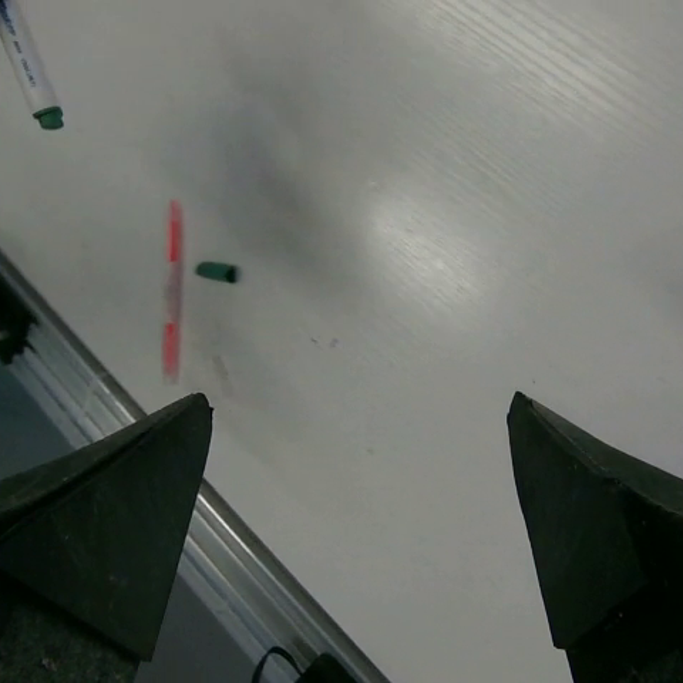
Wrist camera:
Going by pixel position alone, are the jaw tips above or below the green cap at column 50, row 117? below
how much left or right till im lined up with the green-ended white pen 155 millimeters left
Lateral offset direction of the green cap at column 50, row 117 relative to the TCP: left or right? left
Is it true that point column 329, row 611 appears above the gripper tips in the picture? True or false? false
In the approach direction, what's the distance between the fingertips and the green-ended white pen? 172 millimeters
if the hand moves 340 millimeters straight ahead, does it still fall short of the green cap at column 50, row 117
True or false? false
